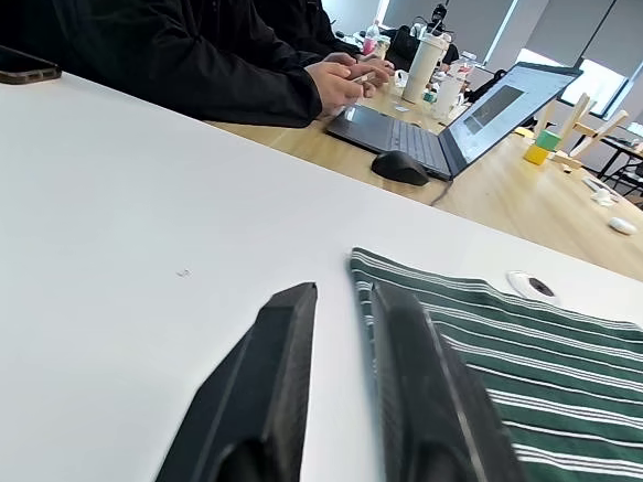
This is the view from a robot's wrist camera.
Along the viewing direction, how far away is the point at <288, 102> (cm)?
Maybe 55 centimetres.
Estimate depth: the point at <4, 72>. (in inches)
About 14 inches from the camera.
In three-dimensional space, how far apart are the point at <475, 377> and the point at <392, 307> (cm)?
Looks like 2 centimetres.
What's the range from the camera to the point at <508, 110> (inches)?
It's roughly 23 inches from the lens.
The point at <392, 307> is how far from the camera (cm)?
Estimated at 8 centimetres.
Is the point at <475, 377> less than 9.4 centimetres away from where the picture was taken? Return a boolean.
true
